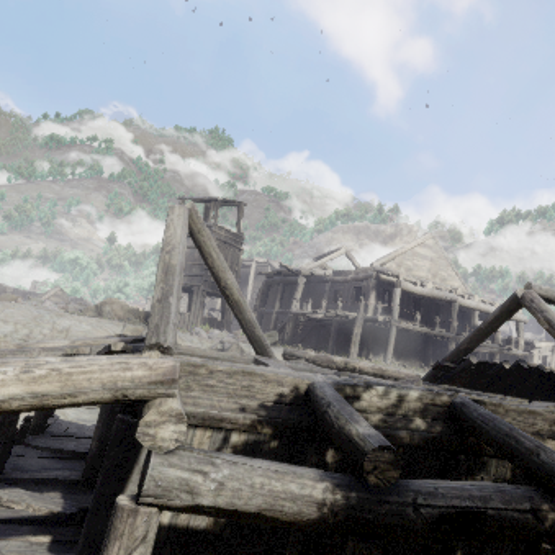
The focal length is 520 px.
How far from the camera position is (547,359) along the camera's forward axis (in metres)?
37.4

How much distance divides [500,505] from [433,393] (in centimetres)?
254

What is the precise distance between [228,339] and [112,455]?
19078 millimetres

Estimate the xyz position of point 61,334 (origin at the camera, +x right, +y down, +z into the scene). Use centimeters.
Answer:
(-1055, 297, 2577)

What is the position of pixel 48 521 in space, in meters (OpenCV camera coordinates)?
(-3.72, 4.00, 8.20)

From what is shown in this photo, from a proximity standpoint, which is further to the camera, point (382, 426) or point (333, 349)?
point (333, 349)

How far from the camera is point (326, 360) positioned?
16.0 m

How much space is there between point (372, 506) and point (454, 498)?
943 millimetres

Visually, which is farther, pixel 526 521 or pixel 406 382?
pixel 406 382

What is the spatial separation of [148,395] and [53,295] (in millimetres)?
50183

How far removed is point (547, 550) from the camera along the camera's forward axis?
5.34m

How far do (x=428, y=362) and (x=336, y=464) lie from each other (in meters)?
26.2

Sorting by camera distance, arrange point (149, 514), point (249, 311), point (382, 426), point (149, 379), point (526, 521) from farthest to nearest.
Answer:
point (249, 311) → point (382, 426) → point (526, 521) → point (149, 379) → point (149, 514)

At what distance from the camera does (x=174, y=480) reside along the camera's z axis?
4.54 metres

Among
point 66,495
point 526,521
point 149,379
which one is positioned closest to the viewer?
point 149,379

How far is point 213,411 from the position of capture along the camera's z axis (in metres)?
6.79

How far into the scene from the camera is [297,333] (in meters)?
36.4

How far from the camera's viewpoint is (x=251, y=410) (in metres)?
6.95

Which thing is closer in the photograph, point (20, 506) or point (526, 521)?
point (526, 521)

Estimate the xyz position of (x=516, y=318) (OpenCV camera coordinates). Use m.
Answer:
(15.62, 2.85, 33.67)

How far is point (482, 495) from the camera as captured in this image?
5.26 m

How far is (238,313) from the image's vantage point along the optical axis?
43.2 ft

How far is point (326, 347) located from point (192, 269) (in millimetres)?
9459
